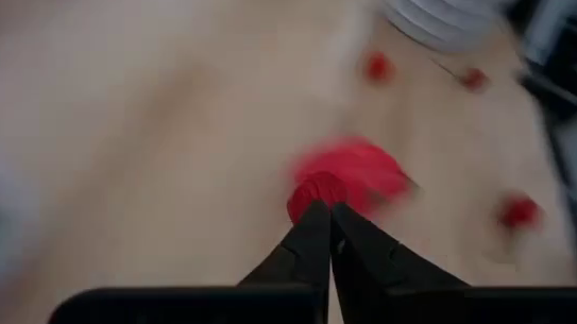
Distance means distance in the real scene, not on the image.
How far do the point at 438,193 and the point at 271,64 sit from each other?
0.173 m

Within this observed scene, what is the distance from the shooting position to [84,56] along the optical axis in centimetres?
24.6

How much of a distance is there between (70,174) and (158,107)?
7.0cm

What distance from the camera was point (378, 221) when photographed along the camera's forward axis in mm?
231

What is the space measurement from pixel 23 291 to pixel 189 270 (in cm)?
7.1

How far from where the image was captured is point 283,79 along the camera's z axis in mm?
291

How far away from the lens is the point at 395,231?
0.754 feet

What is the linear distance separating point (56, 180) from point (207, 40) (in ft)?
0.541

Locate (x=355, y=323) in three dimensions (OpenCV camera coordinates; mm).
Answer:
(15, 36, 77)

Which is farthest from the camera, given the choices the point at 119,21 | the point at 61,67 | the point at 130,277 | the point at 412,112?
the point at 412,112

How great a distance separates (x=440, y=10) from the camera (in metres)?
0.357

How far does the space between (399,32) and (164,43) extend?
0.876ft

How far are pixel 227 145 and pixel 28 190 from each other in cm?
11.2

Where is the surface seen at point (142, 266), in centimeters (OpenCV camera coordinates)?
(-7.3, 5.2, 17.5)

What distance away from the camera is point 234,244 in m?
0.194

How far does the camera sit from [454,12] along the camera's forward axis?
1.163 feet

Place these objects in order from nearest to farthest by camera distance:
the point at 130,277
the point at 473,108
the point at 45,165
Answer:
the point at 130,277, the point at 45,165, the point at 473,108

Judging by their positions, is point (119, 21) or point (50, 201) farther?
point (119, 21)

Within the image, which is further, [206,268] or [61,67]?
[61,67]

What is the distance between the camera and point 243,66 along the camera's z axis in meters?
0.287

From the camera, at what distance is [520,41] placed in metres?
0.479

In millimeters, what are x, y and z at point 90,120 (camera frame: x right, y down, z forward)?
(-124, -26, 217)

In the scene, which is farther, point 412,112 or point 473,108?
point 473,108
